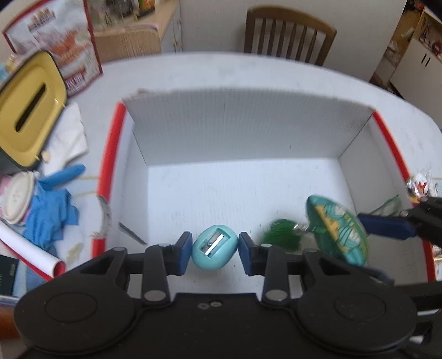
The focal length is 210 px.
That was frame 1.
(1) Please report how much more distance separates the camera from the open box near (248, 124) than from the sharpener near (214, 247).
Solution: Estimated 3.4 in.
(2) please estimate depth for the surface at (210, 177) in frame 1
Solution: I'd say 9.6 in.
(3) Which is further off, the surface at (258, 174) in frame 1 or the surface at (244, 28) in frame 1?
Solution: The surface at (244, 28) in frame 1, I'd say.
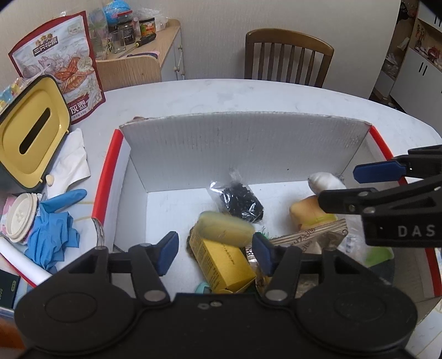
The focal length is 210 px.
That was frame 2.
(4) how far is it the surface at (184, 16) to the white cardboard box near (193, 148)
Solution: Roughly 37.6 in.
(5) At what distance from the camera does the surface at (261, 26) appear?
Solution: Estimated at 30.7 in.
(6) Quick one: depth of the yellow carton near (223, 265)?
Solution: I'd estimate 6.3 in.
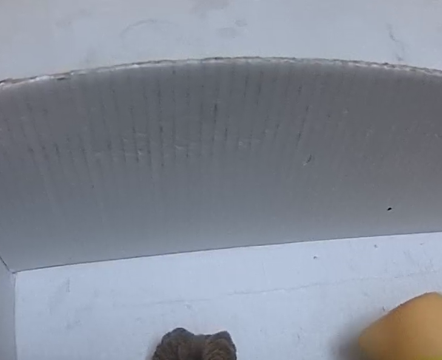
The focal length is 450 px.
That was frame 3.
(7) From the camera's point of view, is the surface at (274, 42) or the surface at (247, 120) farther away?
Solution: The surface at (274, 42) is the farther one.
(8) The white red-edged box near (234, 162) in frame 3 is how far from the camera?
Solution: The white red-edged box near (234, 162) in frame 3 sits about 6.5 in away.
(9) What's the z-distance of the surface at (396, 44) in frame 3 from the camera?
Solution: Approximately 13.1 in.
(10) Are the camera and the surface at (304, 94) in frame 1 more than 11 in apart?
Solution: No.
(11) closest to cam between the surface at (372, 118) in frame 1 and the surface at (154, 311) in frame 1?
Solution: Pretty sure it's the surface at (154, 311) in frame 1.
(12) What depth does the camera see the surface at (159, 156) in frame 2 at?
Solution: Approximately 8.2 in.
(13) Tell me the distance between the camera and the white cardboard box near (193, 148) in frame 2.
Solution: It's 8.1 in away.
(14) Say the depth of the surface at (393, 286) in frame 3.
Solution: 8.2 in, roughly.
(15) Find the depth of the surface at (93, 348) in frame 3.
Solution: The surface at (93, 348) in frame 3 sits about 7.0 in away.
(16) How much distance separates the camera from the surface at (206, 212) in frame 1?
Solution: The depth is 8.8 in.
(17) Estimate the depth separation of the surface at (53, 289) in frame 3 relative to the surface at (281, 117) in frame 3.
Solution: My estimate is 1.6 in.
